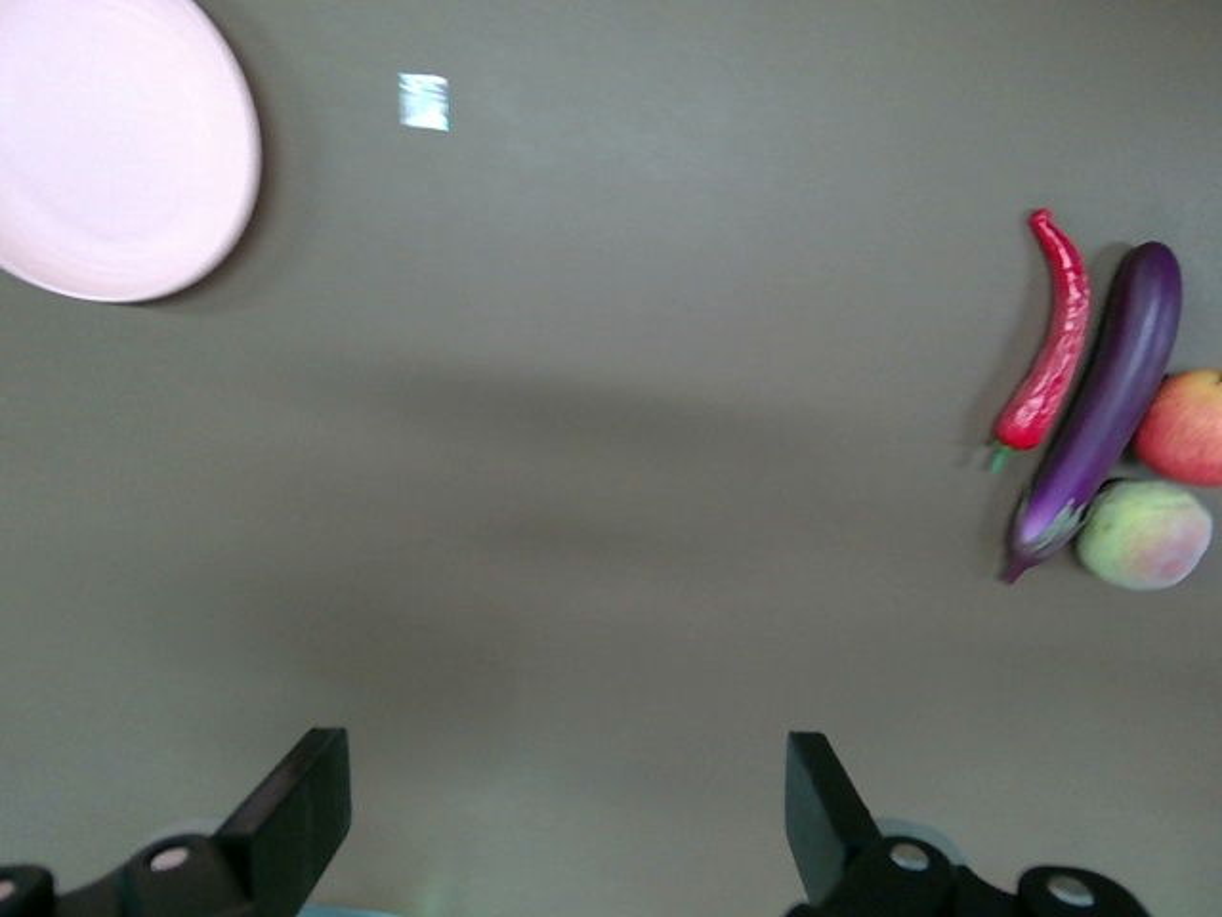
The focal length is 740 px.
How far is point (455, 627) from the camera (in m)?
0.558
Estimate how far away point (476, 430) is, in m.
0.514
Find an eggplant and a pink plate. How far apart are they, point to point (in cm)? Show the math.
Eggplant: at (1127, 371), depth ~ 47.0 cm
Pink plate: at (128, 123), depth ~ 44.2 cm
Difference across the image ~ 63.9 cm
Depth difference = 47.0 - 44.2 = 2.8 cm
Total distance = sqrt(difference across the image**2 + depth difference**2) = sqrt(63.9**2 + 2.8**2) = 64.0 cm
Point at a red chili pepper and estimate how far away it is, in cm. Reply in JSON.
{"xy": [1024, 421], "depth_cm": 50.7}
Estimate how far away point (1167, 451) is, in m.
0.499
